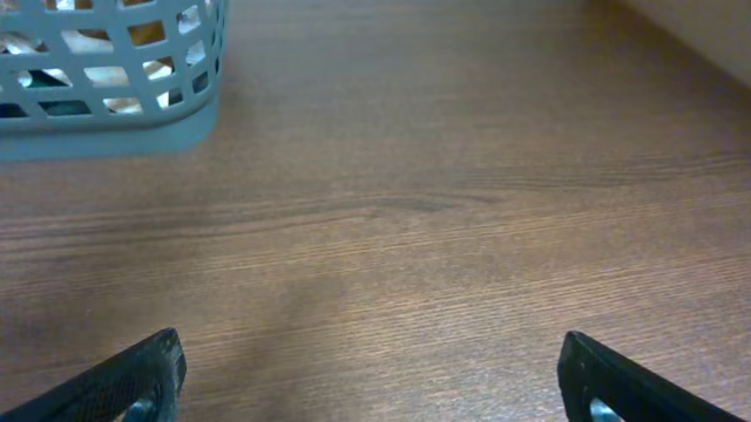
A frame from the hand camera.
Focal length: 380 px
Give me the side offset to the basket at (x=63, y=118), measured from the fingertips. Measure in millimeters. Left 206mm
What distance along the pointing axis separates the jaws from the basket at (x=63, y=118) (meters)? 0.180m
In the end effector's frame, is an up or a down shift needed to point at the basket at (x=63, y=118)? Up
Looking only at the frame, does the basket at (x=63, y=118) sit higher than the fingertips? Yes
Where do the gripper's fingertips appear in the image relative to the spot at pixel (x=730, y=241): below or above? Below
